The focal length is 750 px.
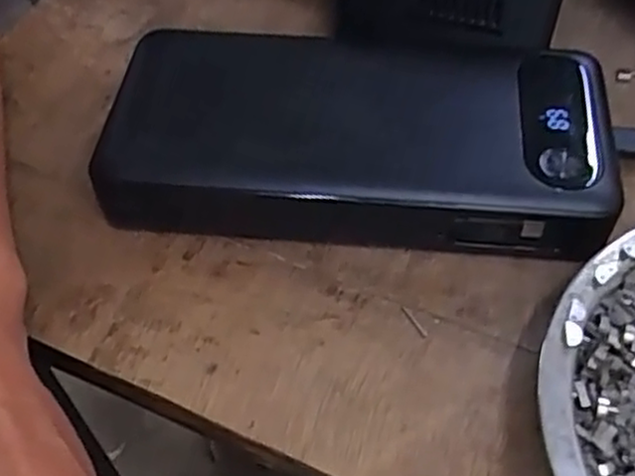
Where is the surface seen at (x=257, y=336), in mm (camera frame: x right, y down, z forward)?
(-17, 28, 211)

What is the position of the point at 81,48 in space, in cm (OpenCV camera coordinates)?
(-9.1, -7.4, 29.1)

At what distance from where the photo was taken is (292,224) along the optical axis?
22.4cm

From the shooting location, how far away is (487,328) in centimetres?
21.1

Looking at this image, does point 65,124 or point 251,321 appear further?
point 65,124

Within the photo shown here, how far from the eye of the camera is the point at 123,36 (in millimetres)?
294

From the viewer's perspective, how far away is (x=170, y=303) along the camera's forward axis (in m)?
0.220

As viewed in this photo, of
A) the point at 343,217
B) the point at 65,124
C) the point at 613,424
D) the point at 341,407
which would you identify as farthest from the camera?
the point at 65,124

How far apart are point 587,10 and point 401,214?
14.7 centimetres

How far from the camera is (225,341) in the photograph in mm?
209

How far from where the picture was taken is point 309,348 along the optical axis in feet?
0.685

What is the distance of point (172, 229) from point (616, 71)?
6.61 inches

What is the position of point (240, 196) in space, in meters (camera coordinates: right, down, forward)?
(-0.022, -0.012, 0.215)

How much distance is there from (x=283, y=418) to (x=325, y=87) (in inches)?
4.47

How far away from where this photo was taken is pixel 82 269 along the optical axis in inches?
8.79

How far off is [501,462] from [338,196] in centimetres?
8.4

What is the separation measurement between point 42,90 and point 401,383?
0.571ft

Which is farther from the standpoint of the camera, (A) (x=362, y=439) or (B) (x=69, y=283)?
(B) (x=69, y=283)

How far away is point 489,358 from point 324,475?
5.6cm

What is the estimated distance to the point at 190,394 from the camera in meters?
0.201

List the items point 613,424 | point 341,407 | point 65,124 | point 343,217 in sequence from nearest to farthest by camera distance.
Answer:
point 613,424 < point 341,407 < point 343,217 < point 65,124

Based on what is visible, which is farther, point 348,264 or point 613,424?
point 348,264

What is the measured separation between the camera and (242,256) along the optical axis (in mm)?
228
